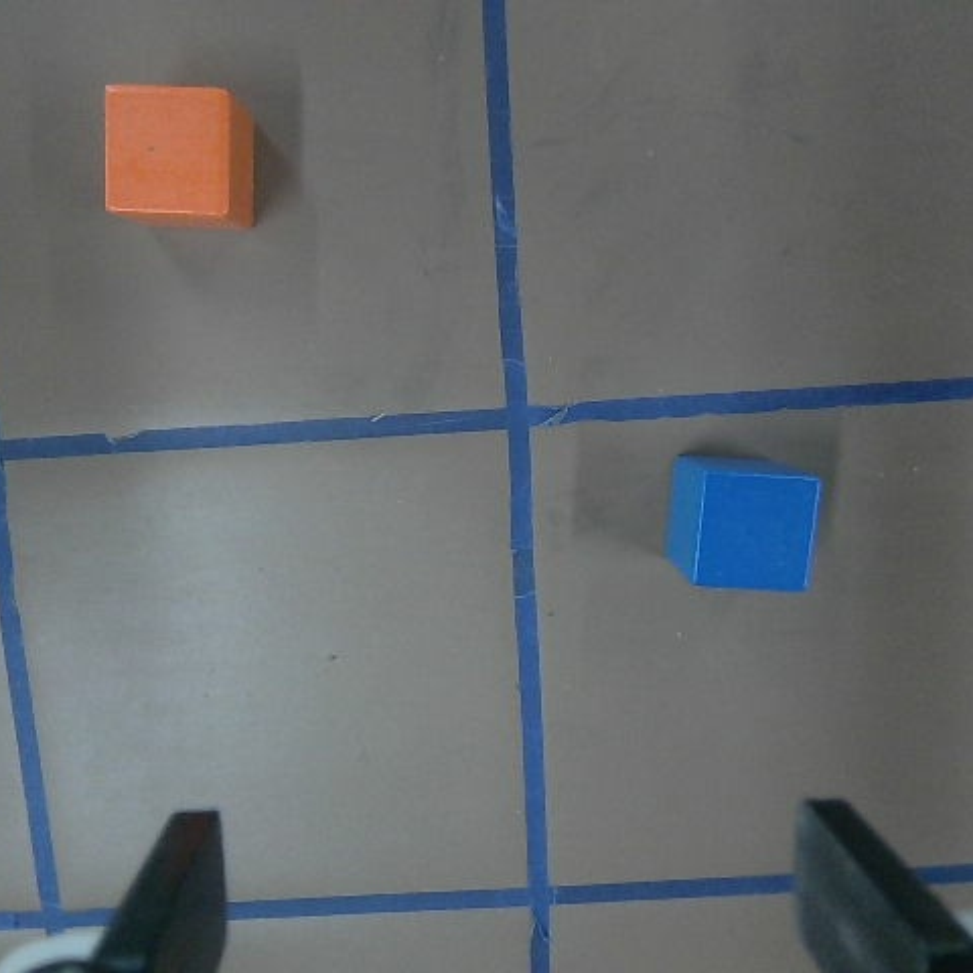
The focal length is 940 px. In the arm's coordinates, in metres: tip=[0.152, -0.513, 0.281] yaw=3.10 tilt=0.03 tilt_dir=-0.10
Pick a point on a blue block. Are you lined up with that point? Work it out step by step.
Blue block: at (742, 515)
Spot straight below the gripper: (481, 556)
Offset right in the picture ≈ 0.106 m
Offset up in the picture ≈ 0.023 m
Picture right, in the arm's axes = (cos(yaw), sin(yaw)) = (cos(3.10), sin(3.10)) = (-0.999, 0.042)
Picture up, in the arm's axes = (-sin(yaw), cos(yaw)) = (-0.042, -0.999)
Move = offset right * picture right + offset up * picture up = 0.106 * (-0.999, 0.042) + 0.023 * (-0.042, -0.999) = (-0.107, -0.019) m
Target = tip + move = (0.152, -0.513) + (-0.107, -0.019) = (0.045, -0.532) m
Length of the move = sqrt((-0.107)^2 + (-0.019)^2) = 0.109 m
Lined up (within 0.02 m)? 0.109 >= 0.02, so no
